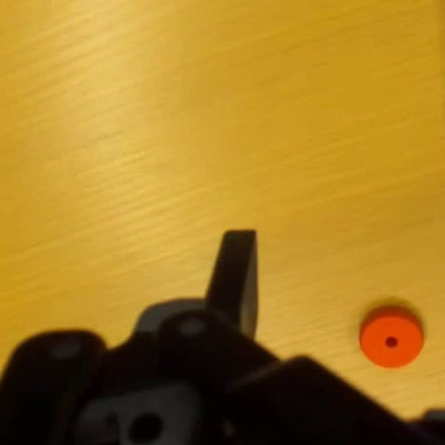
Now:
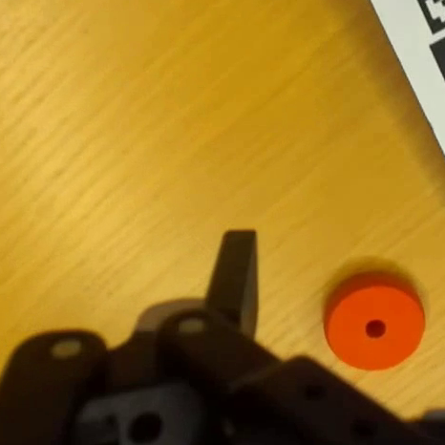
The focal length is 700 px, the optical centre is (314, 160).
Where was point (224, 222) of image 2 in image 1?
[333, 244]
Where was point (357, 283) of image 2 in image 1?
[389, 311]
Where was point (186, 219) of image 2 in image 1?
[312, 233]
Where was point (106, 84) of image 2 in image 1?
[306, 142]
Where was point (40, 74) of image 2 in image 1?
[273, 121]
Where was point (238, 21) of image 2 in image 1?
[396, 140]
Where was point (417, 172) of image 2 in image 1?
out of view
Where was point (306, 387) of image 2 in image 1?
on the gripper
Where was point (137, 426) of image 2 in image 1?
on the gripper
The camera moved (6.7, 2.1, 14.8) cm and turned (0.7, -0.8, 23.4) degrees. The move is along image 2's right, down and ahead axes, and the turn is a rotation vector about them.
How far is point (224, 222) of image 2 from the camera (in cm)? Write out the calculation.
In image 1: (333, 244)
Lens distortion: small
Corrected for the turn = (333, 244) rotated by (-0.7, 0.8, -23.4) degrees = (376, 236)
Shift in x = 376 - 224 = 152 px
Pixels from centre = 376 - 314 = 62 px
Depth = (focal length × move right - pixels from centre × move ahead) / shift = (700 × 6.7 - 62 × 14.8) / 152 = (4690 - 917.6) / 152 = 3772.4 / 152 = 24.8 cm
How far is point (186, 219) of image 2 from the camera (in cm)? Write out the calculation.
In image 1: (312, 233)
Lens distortion: small
Corrected for the turn = (312, 233) rotated by (-0.7, 0.8, -23.4) degrees = (352, 234)
Shift in x = 352 - 186 = 166 px
Pixels from centre = 352 - 314 = 38 px
Depth = (focal length × move right - pixels from centre × move ahead) / shift = (700 × 6.7 - 38 × 14.8) / 166 = (4690 - 562.4) / 166 = 4127.6 / 166 = 24.9 cm
